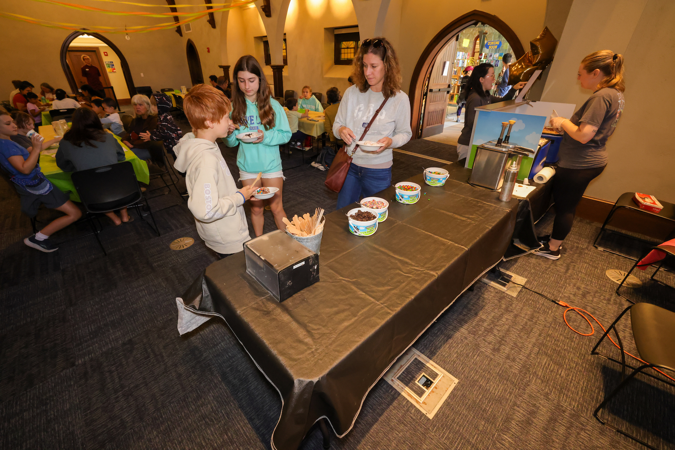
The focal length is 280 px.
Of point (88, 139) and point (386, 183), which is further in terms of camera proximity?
point (88, 139)

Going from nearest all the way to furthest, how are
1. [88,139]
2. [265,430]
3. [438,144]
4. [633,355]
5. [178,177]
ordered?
[265,430], [633,355], [88,139], [178,177], [438,144]

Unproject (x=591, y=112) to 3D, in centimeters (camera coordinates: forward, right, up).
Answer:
(179, 165, 73)

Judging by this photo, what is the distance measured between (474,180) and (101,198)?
3187mm

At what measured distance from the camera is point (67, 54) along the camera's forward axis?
1090 centimetres

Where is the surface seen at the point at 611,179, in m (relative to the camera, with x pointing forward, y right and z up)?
(2.96, 2.93, 0.49)

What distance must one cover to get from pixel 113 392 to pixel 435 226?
2.05 metres

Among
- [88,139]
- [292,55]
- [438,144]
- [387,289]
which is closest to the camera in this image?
[387,289]

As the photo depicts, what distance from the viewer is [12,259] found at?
2637 millimetres

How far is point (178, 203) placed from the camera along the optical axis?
369cm

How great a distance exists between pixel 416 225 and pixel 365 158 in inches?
26.0

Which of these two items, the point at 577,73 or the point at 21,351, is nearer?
the point at 21,351

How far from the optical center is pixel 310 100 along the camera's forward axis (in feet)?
17.7

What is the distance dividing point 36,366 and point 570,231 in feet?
15.2

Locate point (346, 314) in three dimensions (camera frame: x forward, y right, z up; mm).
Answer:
(1016, 33, -328)

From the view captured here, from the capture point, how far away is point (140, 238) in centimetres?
296

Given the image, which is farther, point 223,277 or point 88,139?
point 88,139

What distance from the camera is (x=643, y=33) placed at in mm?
2420

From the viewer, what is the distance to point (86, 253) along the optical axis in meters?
2.72

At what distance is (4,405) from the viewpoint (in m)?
1.51

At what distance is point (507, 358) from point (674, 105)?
2.80 m

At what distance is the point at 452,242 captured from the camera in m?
1.42

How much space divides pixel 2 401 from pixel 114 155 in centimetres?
205
